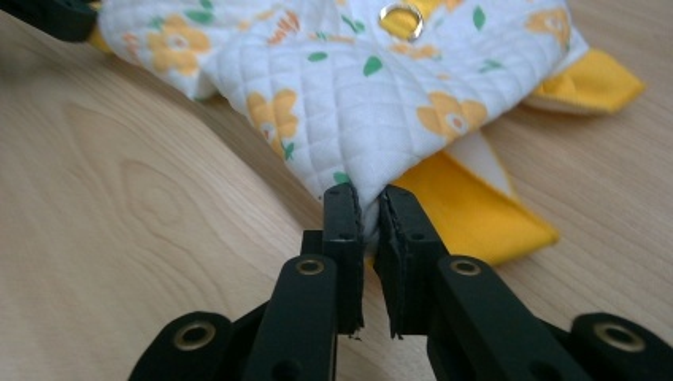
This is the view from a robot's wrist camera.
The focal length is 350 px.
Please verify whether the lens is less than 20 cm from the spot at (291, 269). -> yes
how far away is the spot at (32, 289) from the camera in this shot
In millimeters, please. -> 129 mm
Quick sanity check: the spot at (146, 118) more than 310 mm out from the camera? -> no
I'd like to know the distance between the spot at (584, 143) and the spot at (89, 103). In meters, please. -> 0.253 m
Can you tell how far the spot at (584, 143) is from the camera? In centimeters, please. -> 16.9 cm
